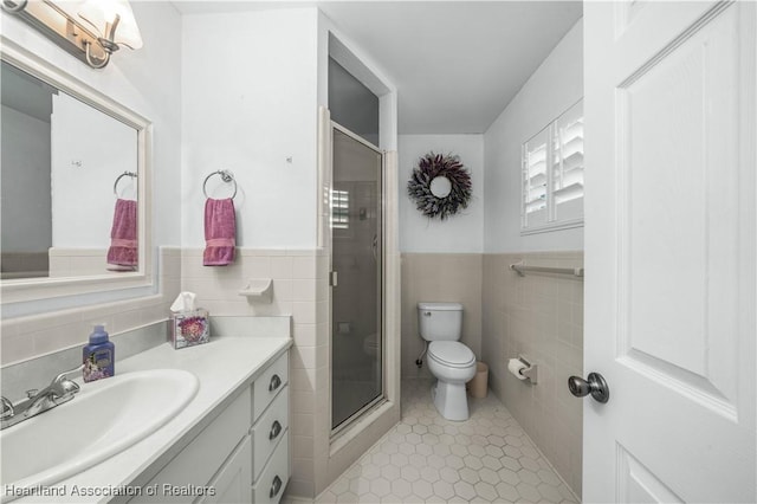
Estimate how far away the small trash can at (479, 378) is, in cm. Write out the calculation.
Edge pixels: (479, 361), (477, 398)
Actual size ≈ 30.1 cm
Apparent size = √((479 - 477)² + (398 - 361)²) = 37 px
Focal length ≈ 280 px
Depth = focal length · actual size / apparent size = 280 · 30.1 / 37 = 227.8 cm
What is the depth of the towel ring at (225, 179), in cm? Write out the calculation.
Edge pixels: (202, 184), (237, 184)
Actual size ≈ 16.9 cm
Apparent size = 237 - 202 = 35 px
Depth = focal length · actual size / apparent size = 280 · 16.9 / 35 = 135.2 cm
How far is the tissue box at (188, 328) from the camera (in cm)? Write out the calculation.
Edge pixels: (191, 310), (191, 346)
Actual size ≈ 15.7 cm
Apparent size = 346 - 310 = 36 px
Depth = focal length · actual size / apparent size = 280 · 15.7 / 36 = 122.1 cm
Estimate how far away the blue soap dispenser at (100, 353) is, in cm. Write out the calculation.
Edge pixels: (98, 324), (98, 379)
Actual size ≈ 17.2 cm
Apparent size = 379 - 324 = 55 px
Depth = focal length · actual size / apparent size = 280 · 17.2 / 55 = 87.6 cm
